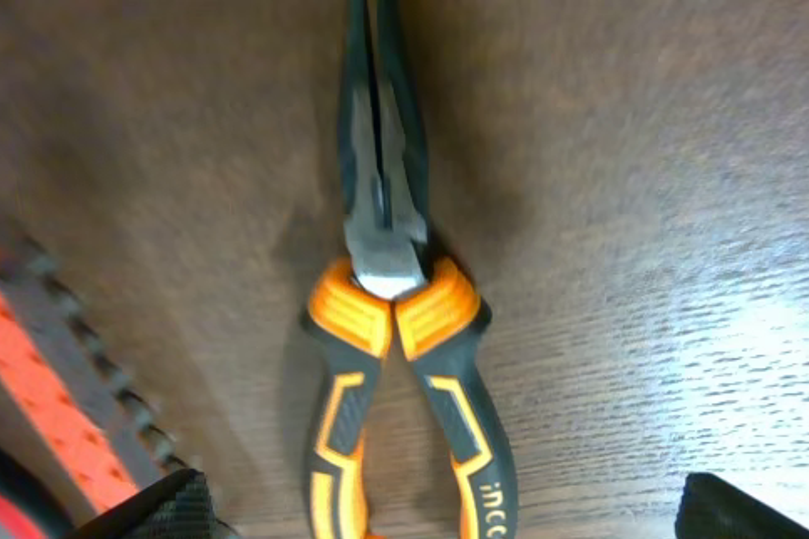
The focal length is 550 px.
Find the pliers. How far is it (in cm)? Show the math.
Location: (386, 285)
Endpoints: (310, 298), (479, 296)
Apparent size = √((479 − 310)² + (298 − 296)²) = 169 px
Real size ≈ 3.7 cm
Distance from the camera = focal length × real size ÷ apparent size = 550 × 3.7 ÷ 169 = 12.0 cm
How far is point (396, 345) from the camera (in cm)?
14.4
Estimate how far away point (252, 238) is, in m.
0.134
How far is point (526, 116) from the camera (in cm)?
11.6
